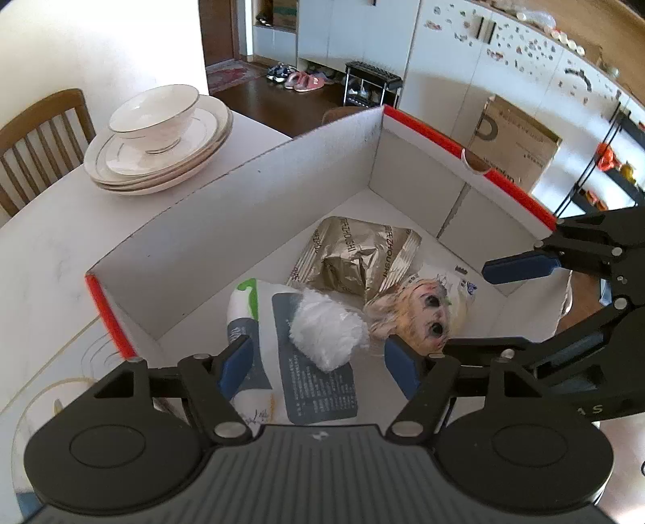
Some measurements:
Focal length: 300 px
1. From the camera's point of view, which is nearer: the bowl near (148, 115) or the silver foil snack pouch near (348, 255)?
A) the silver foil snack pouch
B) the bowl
A)
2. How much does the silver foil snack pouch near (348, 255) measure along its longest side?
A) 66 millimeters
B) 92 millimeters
B)
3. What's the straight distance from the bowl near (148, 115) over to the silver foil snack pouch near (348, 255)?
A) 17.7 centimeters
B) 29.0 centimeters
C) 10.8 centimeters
B)
